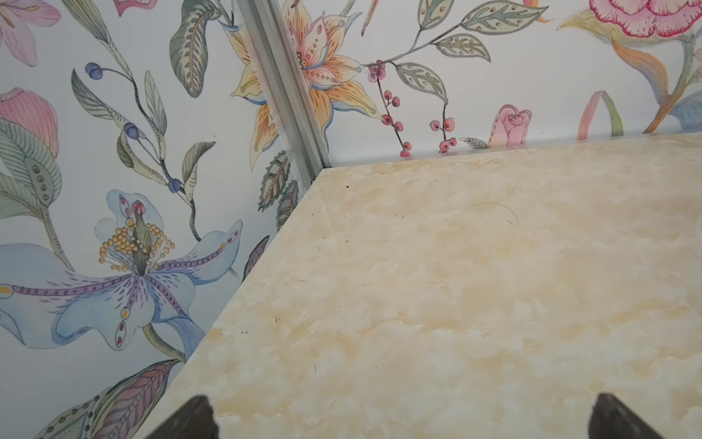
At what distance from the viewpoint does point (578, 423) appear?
192mm

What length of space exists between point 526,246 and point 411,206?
12.9 cm

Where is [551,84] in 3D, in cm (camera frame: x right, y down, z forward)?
(23.3, -14.7, 41.0)

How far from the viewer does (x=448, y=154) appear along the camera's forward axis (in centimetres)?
50.1

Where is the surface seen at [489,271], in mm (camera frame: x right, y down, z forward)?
(112, 38, 295)

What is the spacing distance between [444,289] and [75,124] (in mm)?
308

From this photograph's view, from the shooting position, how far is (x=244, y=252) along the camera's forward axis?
1.613ft

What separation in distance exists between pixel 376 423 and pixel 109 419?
0.780ft

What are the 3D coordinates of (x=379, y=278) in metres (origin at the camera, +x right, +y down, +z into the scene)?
(0.027, 0.046, 0.329)

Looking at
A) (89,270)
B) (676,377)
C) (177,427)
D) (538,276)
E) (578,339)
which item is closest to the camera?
(177,427)

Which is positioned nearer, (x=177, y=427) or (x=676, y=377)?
(x=177, y=427)

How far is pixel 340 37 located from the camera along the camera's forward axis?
1.553 feet

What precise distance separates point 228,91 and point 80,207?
0.664 feet

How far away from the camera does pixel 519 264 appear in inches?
11.38

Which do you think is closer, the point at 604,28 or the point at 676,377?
the point at 676,377

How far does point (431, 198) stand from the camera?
15.57 inches

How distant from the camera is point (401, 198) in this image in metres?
0.415

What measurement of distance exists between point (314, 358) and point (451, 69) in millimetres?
339

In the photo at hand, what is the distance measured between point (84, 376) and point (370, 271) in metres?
0.230

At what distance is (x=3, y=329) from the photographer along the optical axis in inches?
11.35

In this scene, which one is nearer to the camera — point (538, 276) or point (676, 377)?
point (676, 377)

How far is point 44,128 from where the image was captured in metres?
0.308

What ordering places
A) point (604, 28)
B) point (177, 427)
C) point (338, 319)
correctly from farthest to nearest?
1. point (604, 28)
2. point (338, 319)
3. point (177, 427)
